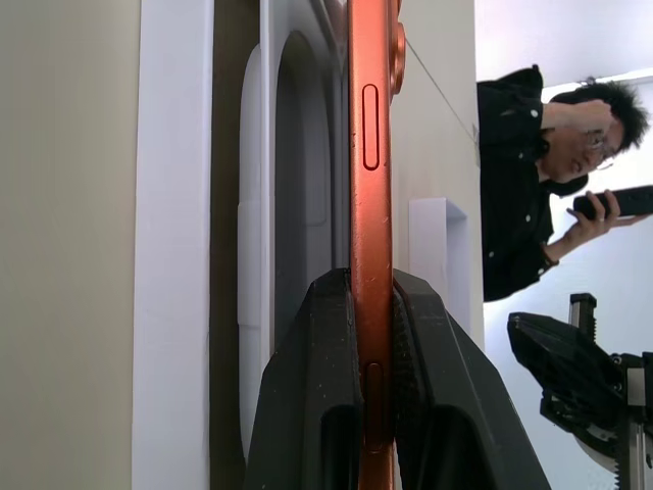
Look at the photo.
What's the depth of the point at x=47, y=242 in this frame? approx. 7.5 cm
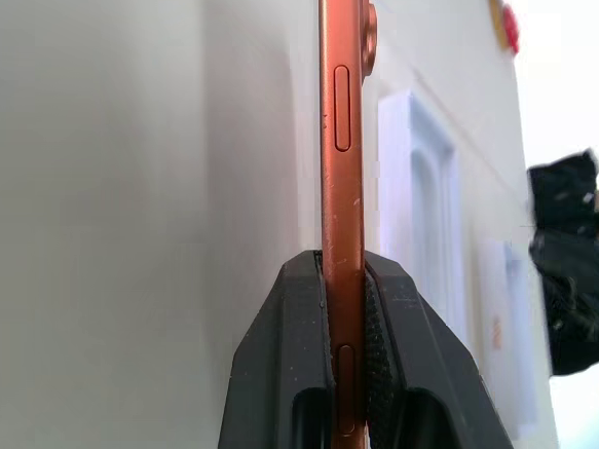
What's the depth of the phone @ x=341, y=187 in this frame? approx. 8.2 cm
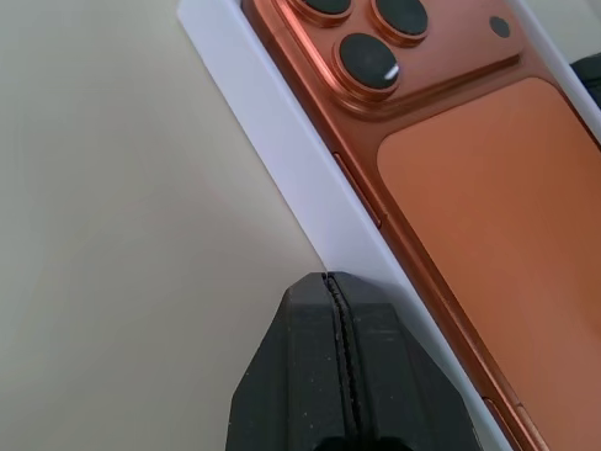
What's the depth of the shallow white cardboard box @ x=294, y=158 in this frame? approx. 10.1 cm
